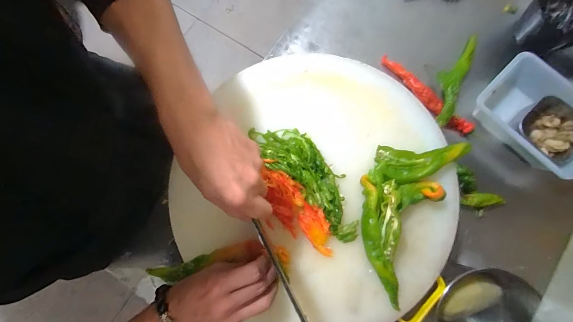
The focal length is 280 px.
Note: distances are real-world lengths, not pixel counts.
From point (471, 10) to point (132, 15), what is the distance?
0.674 metres

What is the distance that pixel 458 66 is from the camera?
54.5cm

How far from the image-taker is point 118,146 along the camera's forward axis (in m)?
0.390

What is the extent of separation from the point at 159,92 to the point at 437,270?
41.0 cm

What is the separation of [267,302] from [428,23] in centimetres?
61.8

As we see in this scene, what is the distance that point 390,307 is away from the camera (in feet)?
1.226

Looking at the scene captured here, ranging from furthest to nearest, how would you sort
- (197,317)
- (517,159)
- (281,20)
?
(281,20)
(517,159)
(197,317)

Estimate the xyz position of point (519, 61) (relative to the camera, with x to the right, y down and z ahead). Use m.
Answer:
(0.435, -0.187, 0.516)

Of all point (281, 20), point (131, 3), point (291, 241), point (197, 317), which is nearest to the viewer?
point (131, 3)

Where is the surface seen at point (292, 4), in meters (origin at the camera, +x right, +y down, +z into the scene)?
(0.034, -0.859, 1.512)

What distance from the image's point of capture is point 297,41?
1.913 ft

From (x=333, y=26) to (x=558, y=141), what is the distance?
0.478 meters

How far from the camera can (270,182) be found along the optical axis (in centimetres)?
39.1

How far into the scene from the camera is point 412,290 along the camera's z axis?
377mm

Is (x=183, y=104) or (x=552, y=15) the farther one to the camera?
(x=552, y=15)

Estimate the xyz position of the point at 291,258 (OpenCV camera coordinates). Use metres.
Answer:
(0.007, 0.136, 0.385)

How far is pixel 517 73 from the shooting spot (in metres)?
0.532

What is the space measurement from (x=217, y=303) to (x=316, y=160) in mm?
222

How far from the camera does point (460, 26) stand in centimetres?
58.5

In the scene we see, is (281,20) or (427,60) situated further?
(281,20)

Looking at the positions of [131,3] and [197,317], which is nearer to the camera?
[131,3]

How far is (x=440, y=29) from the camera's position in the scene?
1.918ft

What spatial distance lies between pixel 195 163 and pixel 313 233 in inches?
7.86
